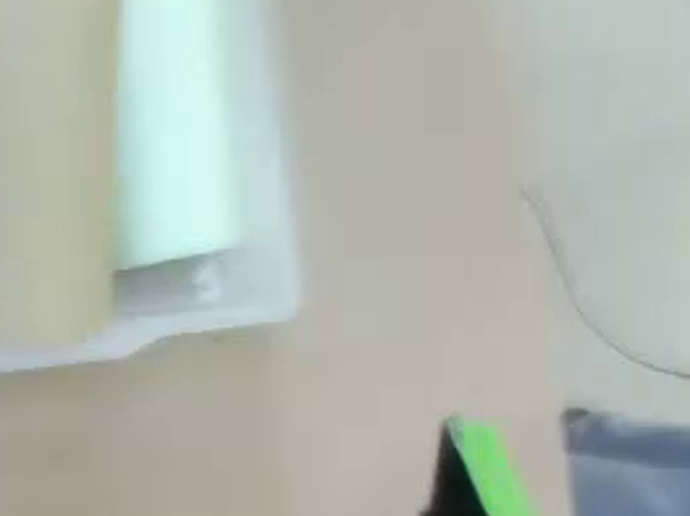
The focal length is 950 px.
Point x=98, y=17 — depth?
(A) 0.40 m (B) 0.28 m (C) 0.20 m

B

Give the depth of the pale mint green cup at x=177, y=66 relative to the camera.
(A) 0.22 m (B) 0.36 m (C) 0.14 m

B

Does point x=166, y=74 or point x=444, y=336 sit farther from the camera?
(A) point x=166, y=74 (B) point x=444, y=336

B

